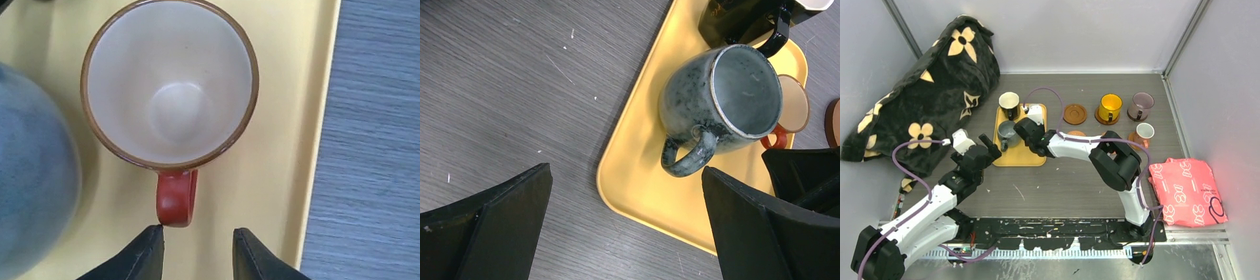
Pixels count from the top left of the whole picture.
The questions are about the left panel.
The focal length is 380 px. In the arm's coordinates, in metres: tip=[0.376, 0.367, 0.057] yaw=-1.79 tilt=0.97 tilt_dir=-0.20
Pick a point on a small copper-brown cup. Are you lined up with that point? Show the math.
Small copper-brown cup: at (170, 81)
Spot straight below the gripper: (200, 233)
Offset right in the image ≈ -0.009 m
Offset up in the image ≈ 0.059 m
Image right, in the arm's axes = (cos(yaw), sin(yaw)) = (cos(-1.79), sin(-1.79)) = (-0.217, -0.976)
Image up, in the arm's axes = (-sin(yaw), cos(yaw)) = (0.976, -0.217)
Move = offset right × image right + offset up × image up = -0.009 × (-0.217, -0.976) + 0.059 × (0.976, -0.217) = (0.060, -0.004) m
Goal = tip + move = (0.376, 0.367) + (0.060, -0.004) = (0.436, 0.363) m
Distance to move = √(0.060² + (-0.004)²) = 0.060 m
Lined up (within 0.02 m)? 0.060 ≥ 0.02, so no
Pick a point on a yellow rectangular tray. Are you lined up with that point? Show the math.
Yellow rectangular tray: at (284, 100)
Spot straight below the gripper: (200, 233)
Offset right in the image ≈ 0.042 m
Offset up in the image ≈ 0.066 m
Image right, in the arm's axes = (cos(yaw), sin(yaw)) = (cos(-1.79), sin(-1.79)) = (-0.217, -0.976)
Image up, in the arm's axes = (-sin(yaw), cos(yaw)) = (0.976, -0.217)
Move = offset right × image right + offset up × image up = 0.042 × (-0.217, -0.976) + 0.066 × (0.976, -0.217) = (0.055, -0.055) m
Goal = tip + move = (0.376, 0.367) + (0.055, -0.055) = (0.431, 0.312) m
Distance to move = √(0.055² + (-0.055)²) = 0.078 m
Lined up (within 0.02 m)? 0.078 ≥ 0.02, so no
